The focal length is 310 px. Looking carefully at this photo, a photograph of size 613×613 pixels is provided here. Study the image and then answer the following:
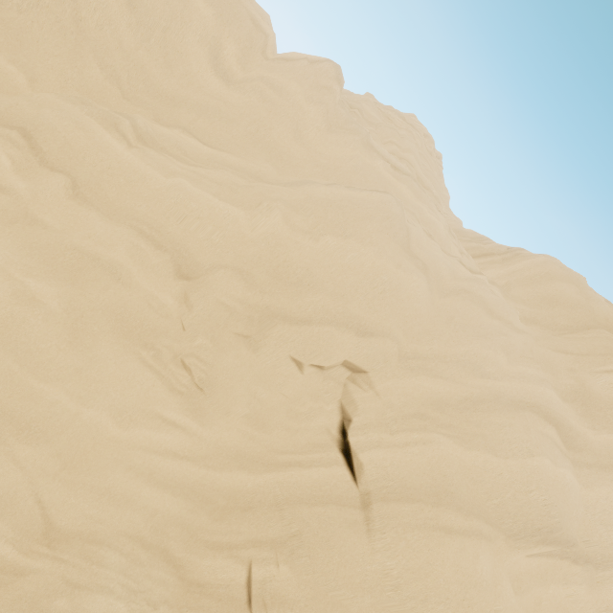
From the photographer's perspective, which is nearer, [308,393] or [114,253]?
[114,253]

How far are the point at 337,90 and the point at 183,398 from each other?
923 centimetres

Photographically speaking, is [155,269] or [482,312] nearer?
[155,269]

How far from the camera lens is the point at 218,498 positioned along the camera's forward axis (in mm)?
6977

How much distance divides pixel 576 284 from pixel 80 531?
14422mm

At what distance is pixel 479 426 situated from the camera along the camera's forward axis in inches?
266

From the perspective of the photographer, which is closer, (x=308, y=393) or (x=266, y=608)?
(x=266, y=608)

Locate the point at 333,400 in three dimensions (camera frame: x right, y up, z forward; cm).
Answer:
(70, -242, 786)

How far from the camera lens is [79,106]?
6.68 meters

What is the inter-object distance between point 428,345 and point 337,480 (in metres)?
3.74

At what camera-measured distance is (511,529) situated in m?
5.97

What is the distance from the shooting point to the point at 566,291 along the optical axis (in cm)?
934

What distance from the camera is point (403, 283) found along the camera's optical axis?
720cm

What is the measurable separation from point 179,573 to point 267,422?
3.45m

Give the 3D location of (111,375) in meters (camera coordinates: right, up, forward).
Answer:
(-4.10, -1.46, 6.44)

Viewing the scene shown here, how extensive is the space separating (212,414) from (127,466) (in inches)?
76.7

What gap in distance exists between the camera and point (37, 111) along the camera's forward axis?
20.7 ft

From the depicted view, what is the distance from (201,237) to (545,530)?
9.22m

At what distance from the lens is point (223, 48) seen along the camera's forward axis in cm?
820

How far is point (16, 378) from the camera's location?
18.2 feet

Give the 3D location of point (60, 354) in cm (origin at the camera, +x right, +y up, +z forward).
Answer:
(-478, -94, 596)
